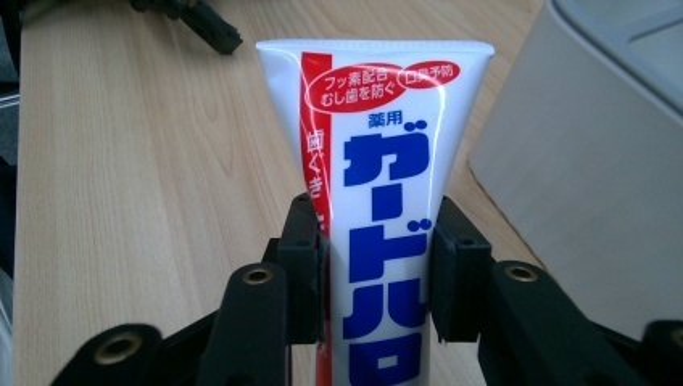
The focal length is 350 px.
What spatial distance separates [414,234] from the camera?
0.080 metres

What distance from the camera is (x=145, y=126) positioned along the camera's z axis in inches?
9.58

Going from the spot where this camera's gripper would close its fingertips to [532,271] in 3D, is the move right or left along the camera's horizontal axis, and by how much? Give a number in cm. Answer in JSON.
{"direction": "right", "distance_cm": 2.9}

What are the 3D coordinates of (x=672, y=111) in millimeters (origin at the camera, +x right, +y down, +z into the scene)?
(102, -25, 107)

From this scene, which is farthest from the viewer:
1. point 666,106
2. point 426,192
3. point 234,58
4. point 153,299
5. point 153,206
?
point 234,58

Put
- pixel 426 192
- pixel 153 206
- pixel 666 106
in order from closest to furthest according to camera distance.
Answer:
pixel 426 192 → pixel 666 106 → pixel 153 206

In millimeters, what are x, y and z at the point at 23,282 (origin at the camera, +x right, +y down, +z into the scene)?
(-172, 49, 189)

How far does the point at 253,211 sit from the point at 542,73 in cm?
16.4

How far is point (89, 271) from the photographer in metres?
0.192

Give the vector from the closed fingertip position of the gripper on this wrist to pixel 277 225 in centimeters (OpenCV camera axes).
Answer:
(-4.6, 1.3, 9.5)

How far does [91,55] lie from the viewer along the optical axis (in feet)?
0.915

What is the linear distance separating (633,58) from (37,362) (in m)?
0.281

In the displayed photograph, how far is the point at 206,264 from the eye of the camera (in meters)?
0.195

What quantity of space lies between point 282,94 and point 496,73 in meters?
0.251

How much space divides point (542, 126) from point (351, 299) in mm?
128

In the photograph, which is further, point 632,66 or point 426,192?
point 632,66

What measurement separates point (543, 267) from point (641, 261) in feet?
0.201

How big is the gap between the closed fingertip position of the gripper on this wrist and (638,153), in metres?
0.098

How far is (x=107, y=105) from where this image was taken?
0.253 metres

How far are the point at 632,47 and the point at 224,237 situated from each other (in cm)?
20.4

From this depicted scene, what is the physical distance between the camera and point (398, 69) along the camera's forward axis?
0.071m

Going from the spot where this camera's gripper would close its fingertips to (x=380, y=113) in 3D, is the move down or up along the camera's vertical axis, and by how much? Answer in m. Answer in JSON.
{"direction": "up", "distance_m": 0.023}

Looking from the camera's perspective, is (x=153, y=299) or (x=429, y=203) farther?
(x=153, y=299)

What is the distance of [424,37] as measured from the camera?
29.5cm

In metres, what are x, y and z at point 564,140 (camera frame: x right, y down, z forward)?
(0.095, -0.022, 0.148)

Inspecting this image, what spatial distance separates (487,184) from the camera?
212 millimetres

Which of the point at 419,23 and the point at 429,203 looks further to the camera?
the point at 419,23
